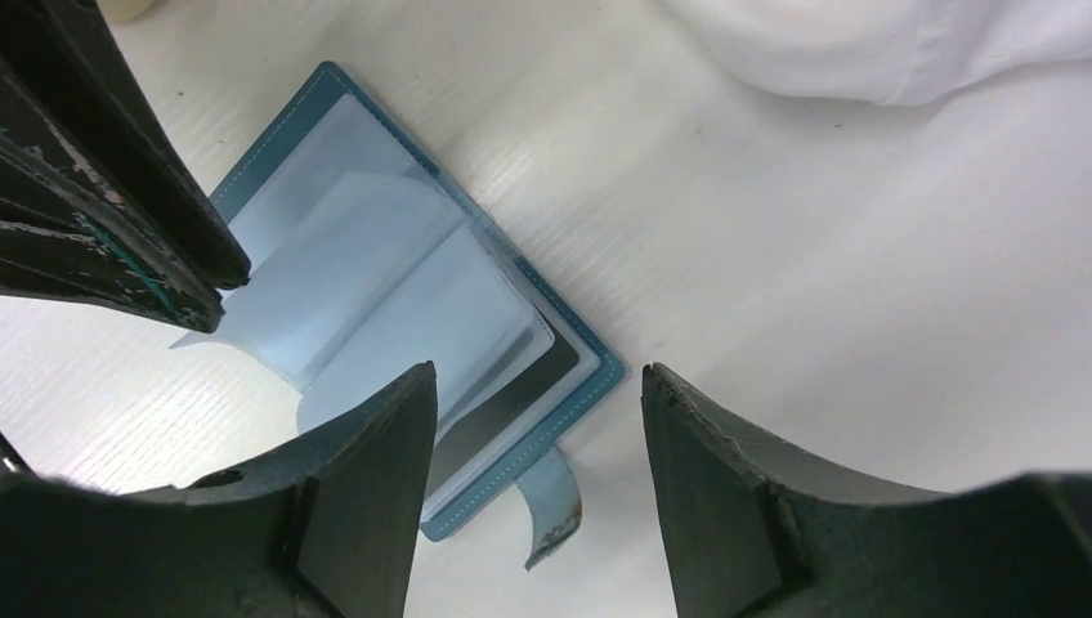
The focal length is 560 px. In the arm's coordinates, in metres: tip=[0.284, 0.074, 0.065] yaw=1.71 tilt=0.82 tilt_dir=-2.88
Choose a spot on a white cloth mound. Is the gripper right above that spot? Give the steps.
White cloth mound: at (889, 52)
Where the gripper would land: (557, 346)
Offset right in the image ≈ 0.093 m
Offset up in the image ≈ 0.086 m
Image right, in the arm's axes = (cos(yaw), sin(yaw)) = (cos(1.71), sin(1.71)) = (-0.139, 0.990)
Image up, in the arm's axes = (-sin(yaw), cos(yaw)) = (-0.990, -0.139)
Move = offset right × image right + offset up × image up = 0.093 × (-0.139, 0.990) + 0.086 × (-0.990, -0.139) = (-0.098, 0.080) m
Target = tip + move = (0.284, 0.074) + (-0.098, 0.080) = (0.186, 0.154) m
Length of the move = √((-0.098)² + 0.080²) = 0.127 m
Lined up (within 0.02 m)? 0.127 ≥ 0.02, so no
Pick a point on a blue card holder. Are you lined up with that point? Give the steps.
Blue card holder: at (362, 147)
Where the gripper would land: (557, 346)
Offset right in the image ≈ -0.073 m
Offset up in the image ≈ 0.073 m
Image right, in the arm's axes = (cos(yaw), sin(yaw)) = (cos(1.71), sin(1.71)) = (-0.139, 0.990)
Image up, in the arm's axes = (-sin(yaw), cos(yaw)) = (-0.990, -0.139)
Move = offset right × image right + offset up × image up = -0.073 × (-0.139, 0.990) + 0.073 × (-0.990, -0.139) = (-0.062, -0.082) m
Target = tip + move = (0.284, 0.074) + (-0.062, -0.082) = (0.222, -0.008) m
Length of the move = √((-0.062)² + (-0.082)²) = 0.103 m
Lined up (within 0.02 m)? 0.103 ≥ 0.02, so no
